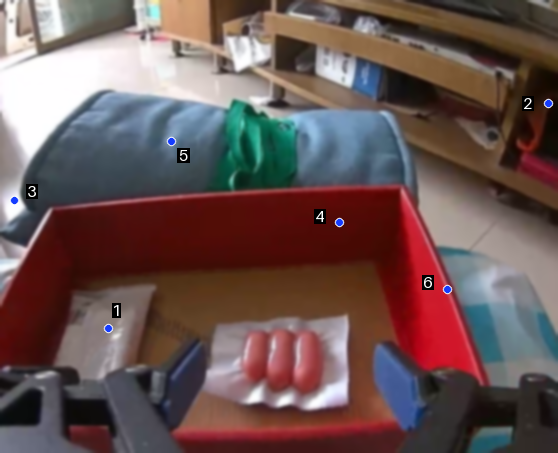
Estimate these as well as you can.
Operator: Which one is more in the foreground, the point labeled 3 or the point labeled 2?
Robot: The point labeled 2.
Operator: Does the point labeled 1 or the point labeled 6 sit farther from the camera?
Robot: The point labeled 1.
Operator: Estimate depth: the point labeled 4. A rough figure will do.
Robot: Around 0.31 m.
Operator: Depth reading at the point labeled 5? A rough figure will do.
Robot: Around 0.36 m.
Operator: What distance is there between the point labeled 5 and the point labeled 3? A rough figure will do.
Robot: Around 0.82 m.
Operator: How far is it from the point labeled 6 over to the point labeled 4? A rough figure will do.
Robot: Around 0.11 m.
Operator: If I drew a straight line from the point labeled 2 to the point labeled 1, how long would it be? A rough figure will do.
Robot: Around 0.80 m.
